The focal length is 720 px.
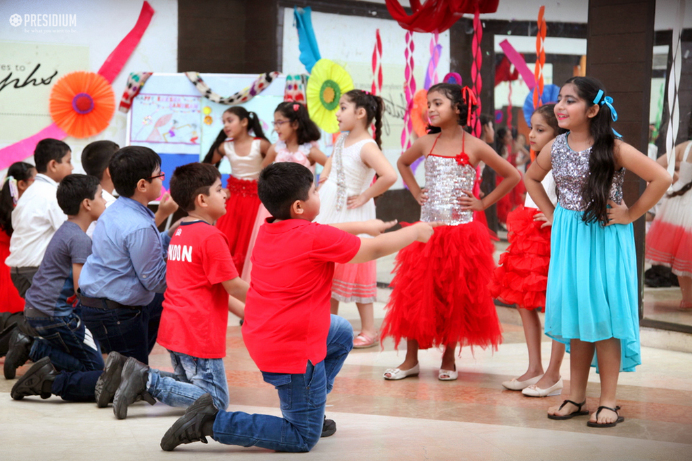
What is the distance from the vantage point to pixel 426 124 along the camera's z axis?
5.92 m

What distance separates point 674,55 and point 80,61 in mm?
4967

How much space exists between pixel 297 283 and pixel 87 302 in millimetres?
1206

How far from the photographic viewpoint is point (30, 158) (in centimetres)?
643

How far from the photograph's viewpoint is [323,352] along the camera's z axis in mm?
2545

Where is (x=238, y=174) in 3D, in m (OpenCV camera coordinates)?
(-0.80, -0.42, 5.35)

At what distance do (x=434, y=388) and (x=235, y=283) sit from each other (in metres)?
1.21

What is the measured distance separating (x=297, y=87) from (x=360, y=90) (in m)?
1.99

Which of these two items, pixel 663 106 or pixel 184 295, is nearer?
pixel 184 295

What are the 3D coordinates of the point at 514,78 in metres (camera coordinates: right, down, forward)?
(1.24, -1.12, 5.30)

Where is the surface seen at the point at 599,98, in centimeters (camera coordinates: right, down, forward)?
(103, -53, 292)

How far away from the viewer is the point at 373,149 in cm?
415

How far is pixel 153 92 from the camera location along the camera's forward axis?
640 cm

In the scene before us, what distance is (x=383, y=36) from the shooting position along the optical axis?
20.3ft

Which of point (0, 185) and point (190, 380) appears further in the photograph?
point (0, 185)

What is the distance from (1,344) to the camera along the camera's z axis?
12.7ft

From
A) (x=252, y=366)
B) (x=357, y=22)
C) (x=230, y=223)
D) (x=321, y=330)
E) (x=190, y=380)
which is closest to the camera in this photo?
(x=321, y=330)

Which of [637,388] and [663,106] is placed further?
[663,106]

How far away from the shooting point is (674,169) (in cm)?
420

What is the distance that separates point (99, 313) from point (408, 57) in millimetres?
3844

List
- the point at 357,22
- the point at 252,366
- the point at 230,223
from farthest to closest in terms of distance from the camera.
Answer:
the point at 357,22
the point at 230,223
the point at 252,366

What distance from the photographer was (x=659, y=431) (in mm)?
2857

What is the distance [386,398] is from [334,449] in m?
0.81
